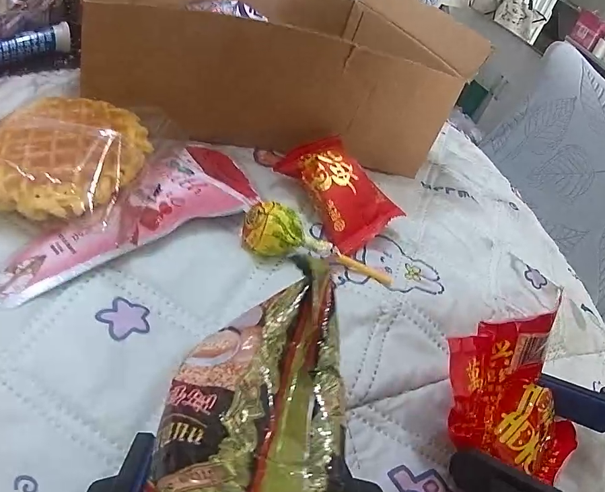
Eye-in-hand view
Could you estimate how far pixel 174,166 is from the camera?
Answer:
20.8 cm
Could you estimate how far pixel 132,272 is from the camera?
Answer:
16.3 cm
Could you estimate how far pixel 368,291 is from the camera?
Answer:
20.0 cm
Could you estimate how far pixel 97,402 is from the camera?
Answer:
12.1 cm
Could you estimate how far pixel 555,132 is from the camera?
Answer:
61.0 cm
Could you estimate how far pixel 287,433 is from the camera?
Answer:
9.1 cm
